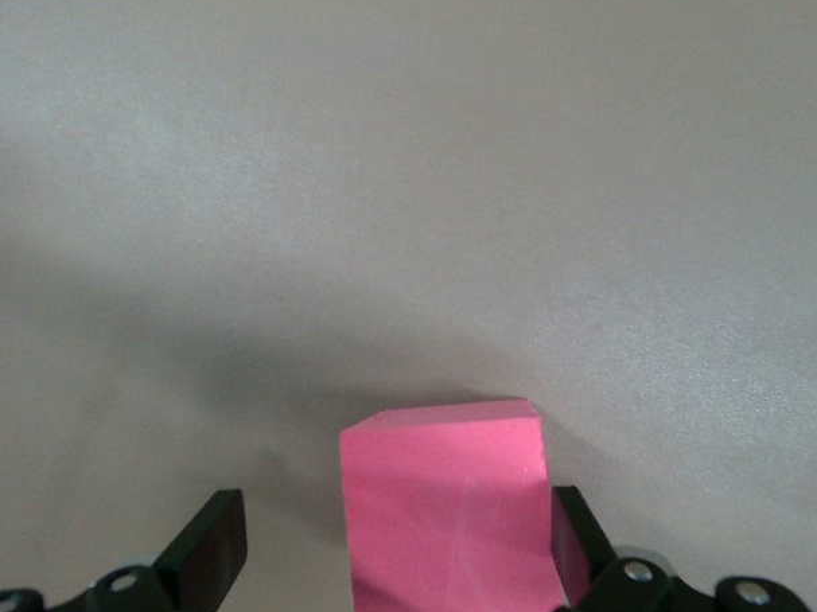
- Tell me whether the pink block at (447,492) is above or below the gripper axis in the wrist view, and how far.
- up: 0.8 centimetres
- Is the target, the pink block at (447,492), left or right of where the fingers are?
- right
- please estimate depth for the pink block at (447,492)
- 14.8 centimetres
